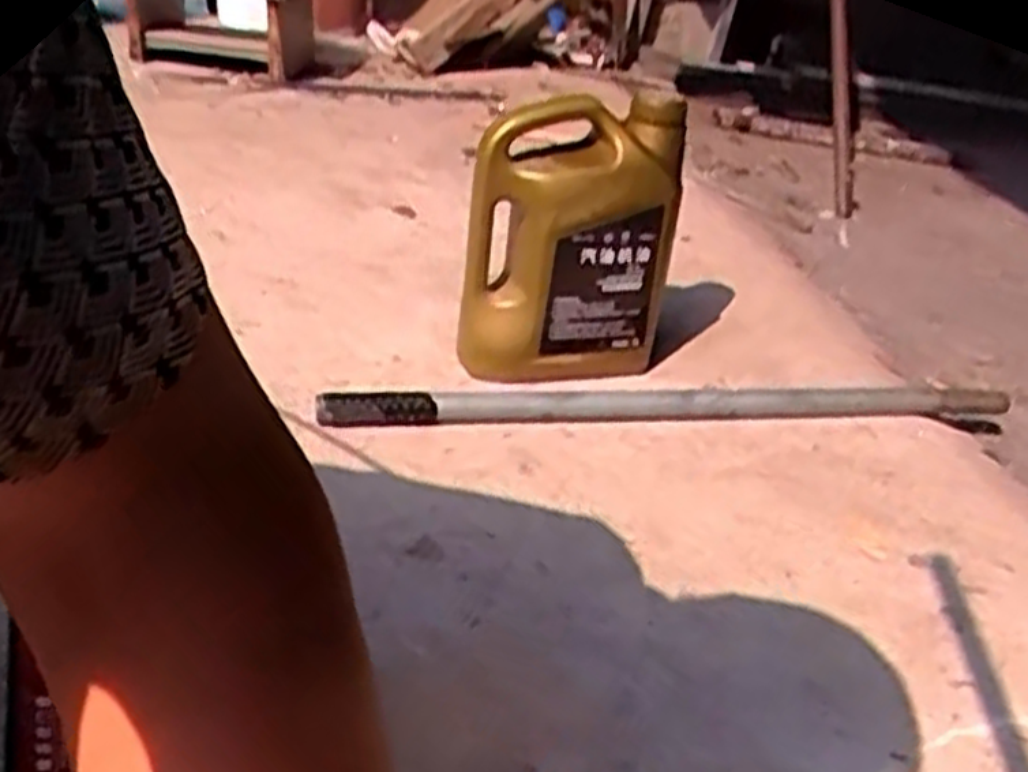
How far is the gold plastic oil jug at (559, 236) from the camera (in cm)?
100.1
